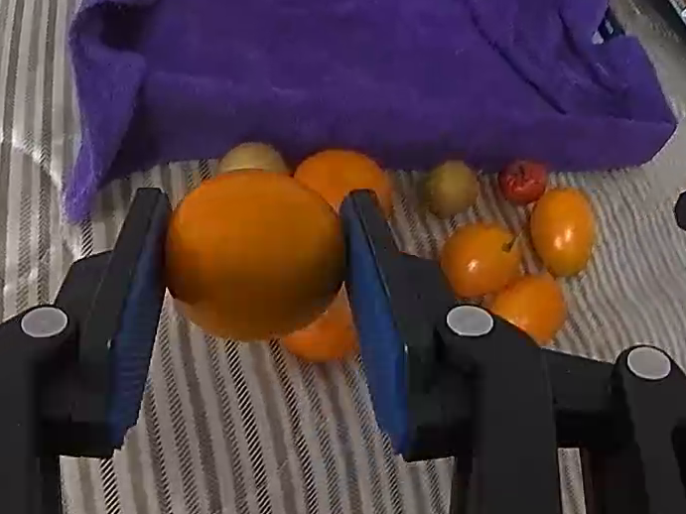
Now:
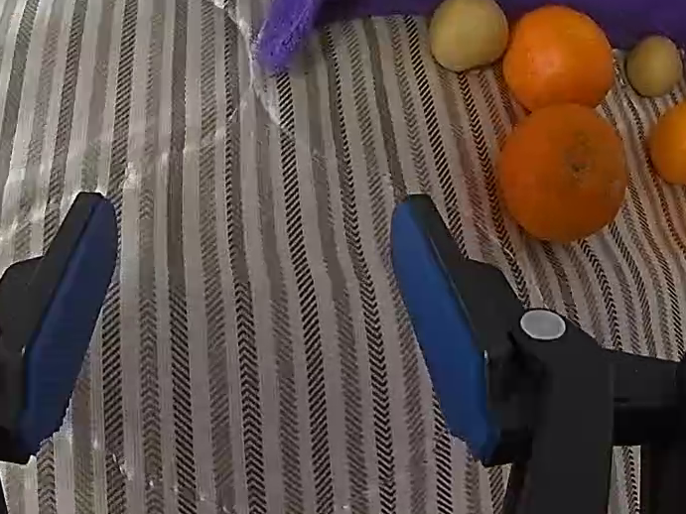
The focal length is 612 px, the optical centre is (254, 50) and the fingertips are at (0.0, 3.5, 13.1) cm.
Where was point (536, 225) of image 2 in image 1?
[303, 349]
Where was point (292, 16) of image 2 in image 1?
[85, 178]
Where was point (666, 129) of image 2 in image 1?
[452, 250]
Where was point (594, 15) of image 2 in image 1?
[377, 154]
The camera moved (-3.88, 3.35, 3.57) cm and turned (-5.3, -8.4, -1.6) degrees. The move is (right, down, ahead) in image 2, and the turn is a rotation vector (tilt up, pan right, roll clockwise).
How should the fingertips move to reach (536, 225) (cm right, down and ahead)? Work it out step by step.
Same point in image 1: (303, 349)
Lens distortion: too large to triangulate
Depth ≈ 15.4 cm
Right of the camera ≈ 7.9 cm
Down from the camera ≈ 4.9 cm
Offset = (right, down, depth) - fingertips = (7.9, 4.9, 15.4) - (0.0, 3.5, 13.1) = (7.9, 1.4, 2.3) cm
Would closing now pinch that exact spot? no
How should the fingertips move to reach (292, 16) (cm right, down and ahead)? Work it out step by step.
Same point in image 1: (85, 178)
Lens distortion: too large to triangulate
Depth ≈ 16.9 cm
Right of the camera = (x - centre x) * depth / focal length = (292 - 254) * 16.9 / 612 = 1.0 cm
Down from the camera = (y - centre y) * depth / focal length = (16 - 50) * 16.9 / 612 = -0.9 cm
Offset = (right, down, depth) - fingertips = (1.0, -0.9, 16.9) - (0.0, 3.5, 13.1) = (1.0, -4.4, 3.8) cm
Would closing now pinch that exact spot? no
